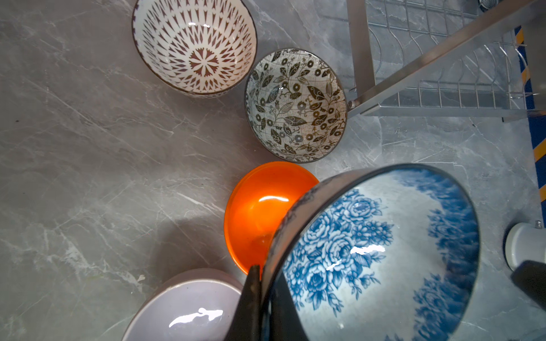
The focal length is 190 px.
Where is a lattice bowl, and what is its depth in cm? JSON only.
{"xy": [195, 47], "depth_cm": 22.3}
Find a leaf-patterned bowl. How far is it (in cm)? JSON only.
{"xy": [295, 106], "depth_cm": 25.1}
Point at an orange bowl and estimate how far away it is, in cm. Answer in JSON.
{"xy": [260, 212], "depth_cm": 22.3}
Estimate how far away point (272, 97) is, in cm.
24.2
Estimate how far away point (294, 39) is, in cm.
27.2
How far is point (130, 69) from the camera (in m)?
0.218
